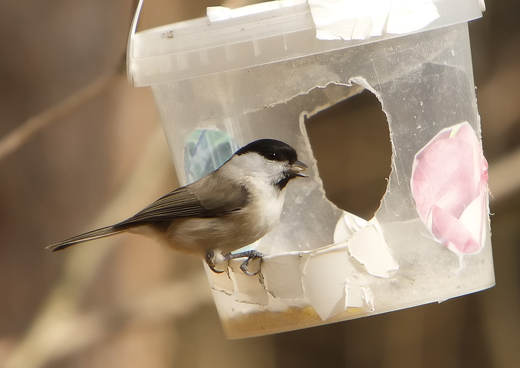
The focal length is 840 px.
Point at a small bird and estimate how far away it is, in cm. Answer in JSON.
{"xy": [217, 207], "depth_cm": 36.7}
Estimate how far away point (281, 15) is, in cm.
31.8
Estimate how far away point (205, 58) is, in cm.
32.5
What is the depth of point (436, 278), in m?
0.33
